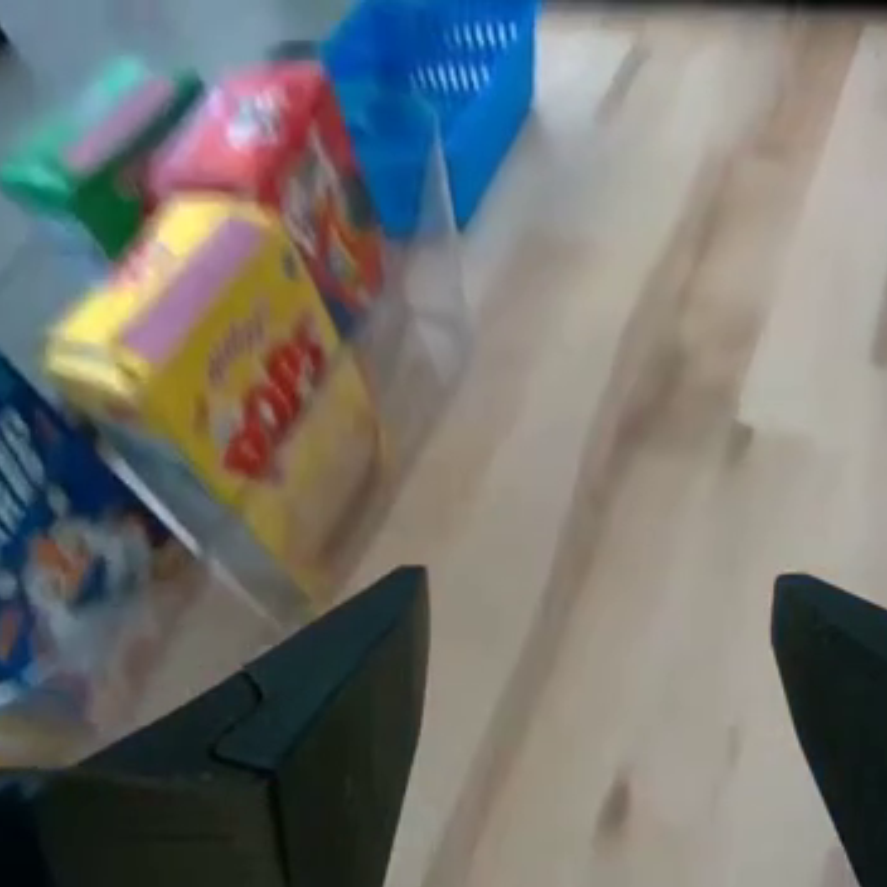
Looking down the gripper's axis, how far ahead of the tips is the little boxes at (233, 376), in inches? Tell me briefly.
5.5in from the fingertips.
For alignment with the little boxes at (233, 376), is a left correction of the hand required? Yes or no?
Yes.
